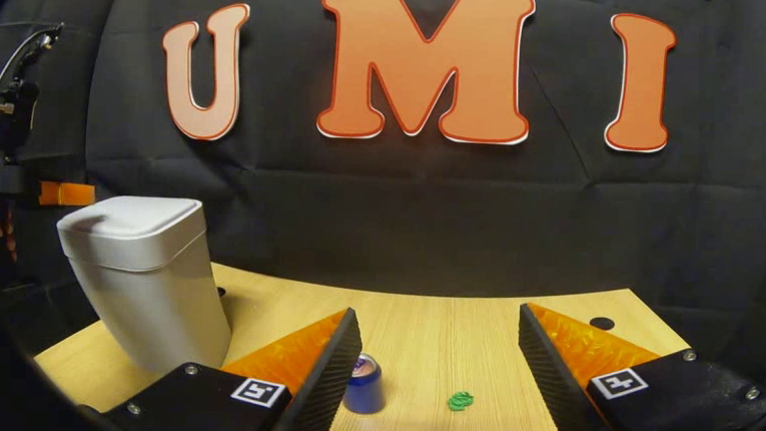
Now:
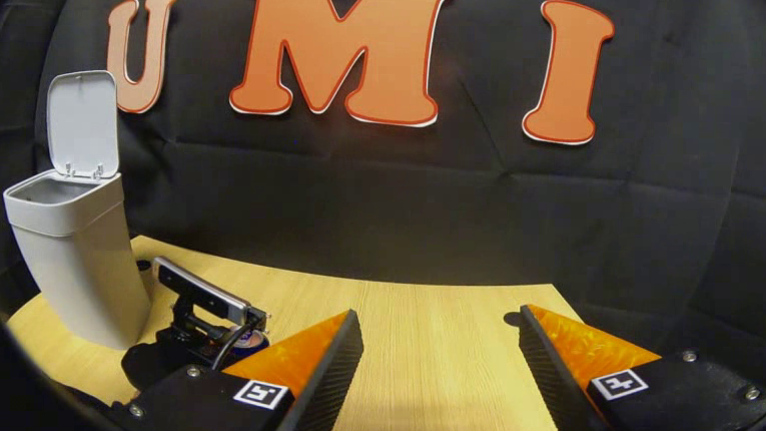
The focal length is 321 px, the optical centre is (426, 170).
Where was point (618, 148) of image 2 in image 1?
[687, 152]
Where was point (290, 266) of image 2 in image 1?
[379, 286]
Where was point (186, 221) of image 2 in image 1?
[267, 245]
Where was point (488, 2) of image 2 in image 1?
[562, 18]
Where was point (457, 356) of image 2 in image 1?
hidden
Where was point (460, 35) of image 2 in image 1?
[540, 52]
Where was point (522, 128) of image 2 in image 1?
[604, 140]
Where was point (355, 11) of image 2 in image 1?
[441, 32]
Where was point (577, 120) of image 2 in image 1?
[652, 128]
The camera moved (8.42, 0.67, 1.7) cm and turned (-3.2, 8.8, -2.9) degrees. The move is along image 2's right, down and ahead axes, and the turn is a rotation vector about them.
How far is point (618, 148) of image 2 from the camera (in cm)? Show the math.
In image 1: (687, 152)
Lens distortion: too large to triangulate
Depth: about 64.2 cm
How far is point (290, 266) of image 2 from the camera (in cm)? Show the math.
In image 1: (379, 286)
Lens distortion: too large to triangulate
Depth: about 65.4 cm
